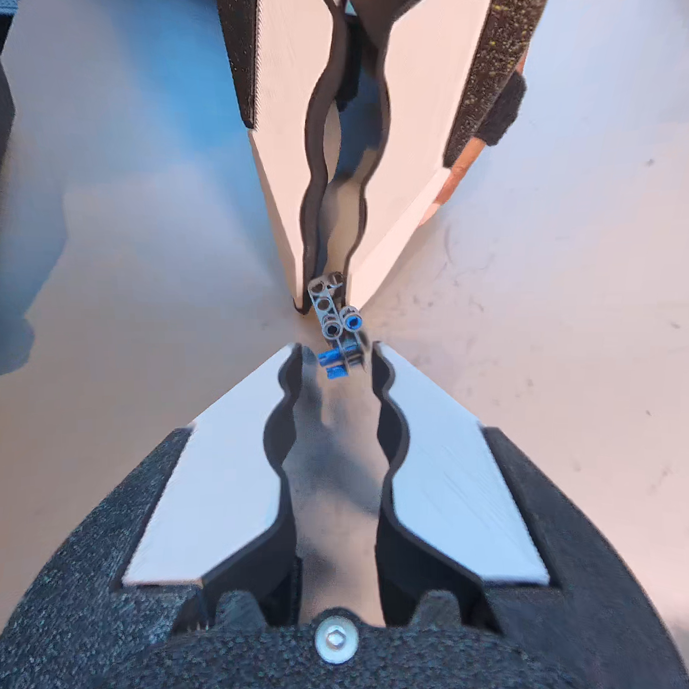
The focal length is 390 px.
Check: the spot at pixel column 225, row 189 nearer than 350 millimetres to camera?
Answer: yes
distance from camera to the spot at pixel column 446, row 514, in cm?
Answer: 7.0 centimetres
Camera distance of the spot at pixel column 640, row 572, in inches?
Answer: 5.8 inches
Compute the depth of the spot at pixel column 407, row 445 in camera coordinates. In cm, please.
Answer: 8.8 centimetres
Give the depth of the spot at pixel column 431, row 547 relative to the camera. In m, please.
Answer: 0.064 metres
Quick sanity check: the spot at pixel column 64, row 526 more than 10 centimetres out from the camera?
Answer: yes
